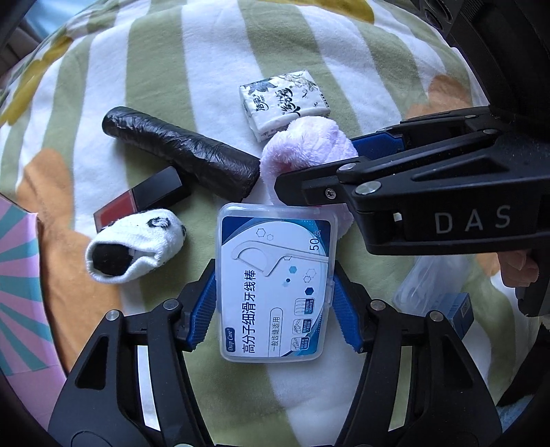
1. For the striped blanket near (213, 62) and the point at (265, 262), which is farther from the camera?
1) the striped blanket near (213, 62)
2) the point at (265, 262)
1
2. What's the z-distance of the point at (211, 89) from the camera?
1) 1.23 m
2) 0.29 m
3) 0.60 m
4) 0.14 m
4
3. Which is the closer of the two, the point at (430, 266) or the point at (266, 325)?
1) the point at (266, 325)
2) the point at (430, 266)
1
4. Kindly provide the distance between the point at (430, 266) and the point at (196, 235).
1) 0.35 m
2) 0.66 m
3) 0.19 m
3
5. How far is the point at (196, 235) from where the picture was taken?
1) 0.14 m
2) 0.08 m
1
